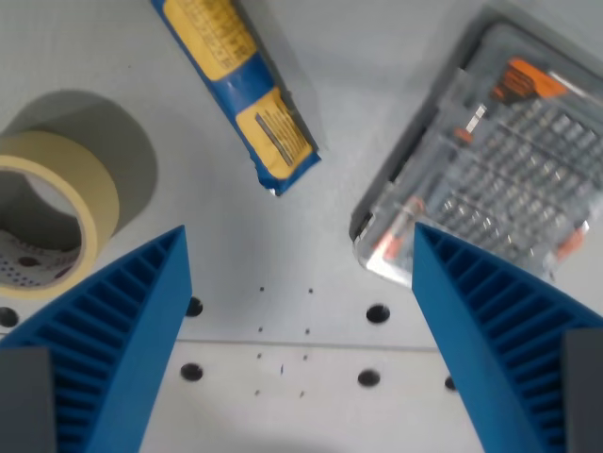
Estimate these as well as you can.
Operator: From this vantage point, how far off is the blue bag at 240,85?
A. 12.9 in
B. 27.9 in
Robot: A.
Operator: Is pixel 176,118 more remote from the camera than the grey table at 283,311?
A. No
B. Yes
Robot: A.
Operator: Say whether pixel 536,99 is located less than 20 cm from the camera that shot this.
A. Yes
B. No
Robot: B.
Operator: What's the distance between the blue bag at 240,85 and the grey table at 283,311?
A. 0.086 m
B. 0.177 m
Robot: B.
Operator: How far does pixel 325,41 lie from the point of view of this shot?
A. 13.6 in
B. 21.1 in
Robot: A.
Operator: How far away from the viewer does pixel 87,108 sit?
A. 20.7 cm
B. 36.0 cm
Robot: B.
